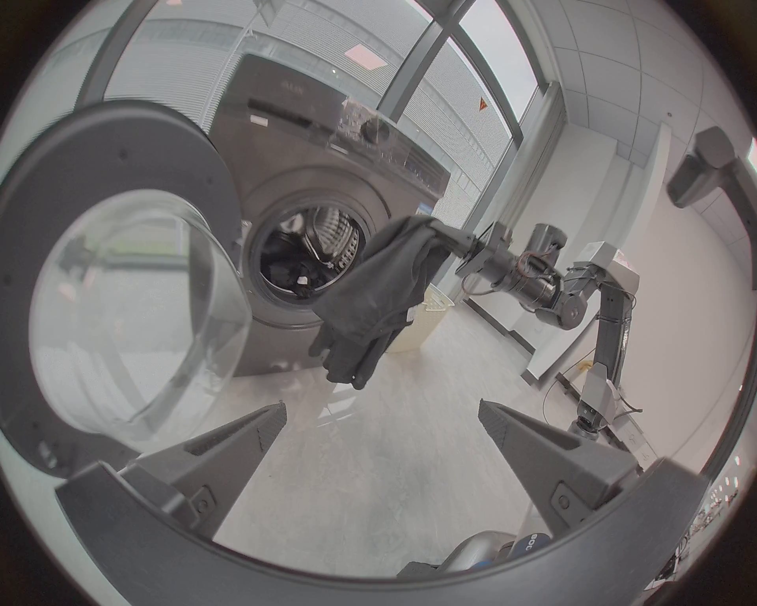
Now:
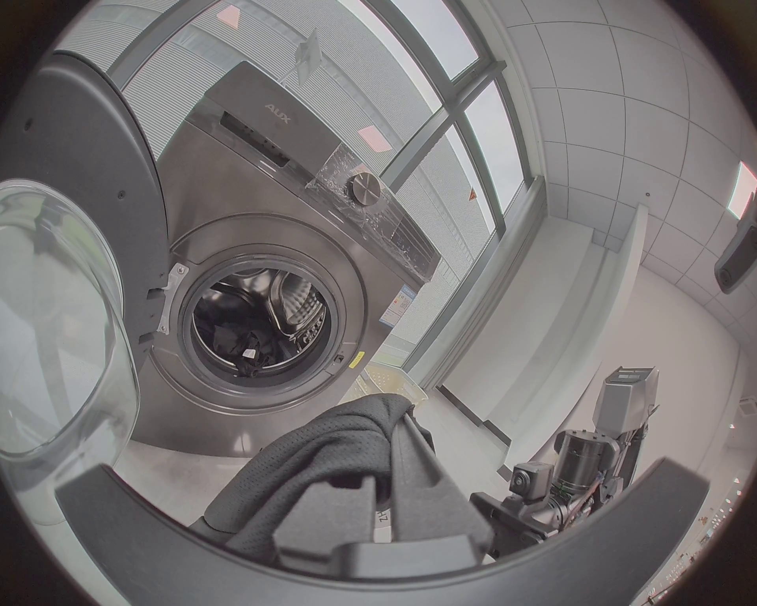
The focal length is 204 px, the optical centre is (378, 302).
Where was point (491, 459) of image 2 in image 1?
[515, 364]
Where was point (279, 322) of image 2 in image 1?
[317, 254]
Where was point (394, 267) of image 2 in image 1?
[410, 189]
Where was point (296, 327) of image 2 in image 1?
[332, 255]
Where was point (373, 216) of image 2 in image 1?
[386, 151]
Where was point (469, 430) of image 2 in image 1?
[496, 339]
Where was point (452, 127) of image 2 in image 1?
[449, 39]
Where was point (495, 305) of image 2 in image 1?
[518, 217]
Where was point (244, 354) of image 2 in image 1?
[298, 282]
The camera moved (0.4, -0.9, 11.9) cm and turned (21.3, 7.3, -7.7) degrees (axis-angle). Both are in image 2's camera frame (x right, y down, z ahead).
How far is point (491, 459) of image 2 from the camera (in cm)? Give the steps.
Same point in image 1: (515, 364)
Lens distortion: too large to triangulate
Estimated depth ≈ 140.3 cm
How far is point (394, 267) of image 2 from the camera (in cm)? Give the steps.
Same point in image 1: (410, 189)
Lens distortion: too large to triangulate
Estimated depth ≈ 45.2 cm
